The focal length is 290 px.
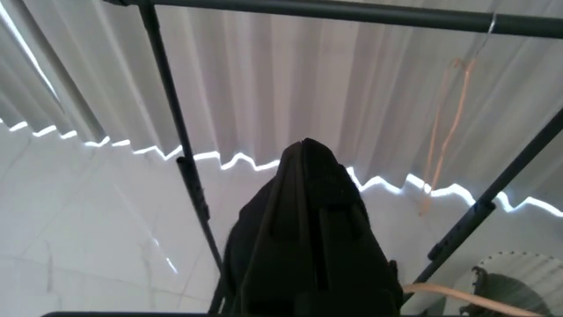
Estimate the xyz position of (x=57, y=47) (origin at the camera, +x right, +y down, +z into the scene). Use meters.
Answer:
(-0.993, -0.498, 1.279)

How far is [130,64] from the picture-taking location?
1.246 meters

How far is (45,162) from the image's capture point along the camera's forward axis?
63.87 inches

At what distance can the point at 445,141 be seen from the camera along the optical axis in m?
1.268

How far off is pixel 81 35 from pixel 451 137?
1.667 metres

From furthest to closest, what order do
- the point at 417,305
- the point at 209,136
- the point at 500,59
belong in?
the point at 209,136 → the point at 417,305 → the point at 500,59

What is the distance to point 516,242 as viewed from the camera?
4.552 feet

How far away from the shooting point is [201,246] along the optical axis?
1323 mm

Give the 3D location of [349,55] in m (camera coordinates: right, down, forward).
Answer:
(0.251, -0.364, 1.012)

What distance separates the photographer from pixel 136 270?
1.248m

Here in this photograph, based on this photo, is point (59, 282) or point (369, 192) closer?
point (59, 282)

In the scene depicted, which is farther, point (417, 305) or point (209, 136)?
point (209, 136)

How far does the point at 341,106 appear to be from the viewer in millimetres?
1184

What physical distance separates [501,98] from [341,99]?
0.598m

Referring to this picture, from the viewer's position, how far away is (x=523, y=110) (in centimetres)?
110.7

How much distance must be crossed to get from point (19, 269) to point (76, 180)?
1.586ft

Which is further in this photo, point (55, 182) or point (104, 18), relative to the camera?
point (55, 182)

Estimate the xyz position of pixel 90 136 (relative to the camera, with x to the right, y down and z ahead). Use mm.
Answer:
(-1133, -133, 1715)

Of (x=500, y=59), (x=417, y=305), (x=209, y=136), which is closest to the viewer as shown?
(x=500, y=59)

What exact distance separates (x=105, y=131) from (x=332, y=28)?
1440 mm

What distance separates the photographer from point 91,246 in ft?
4.313

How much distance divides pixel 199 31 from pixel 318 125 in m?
0.616

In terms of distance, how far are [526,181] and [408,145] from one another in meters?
0.628
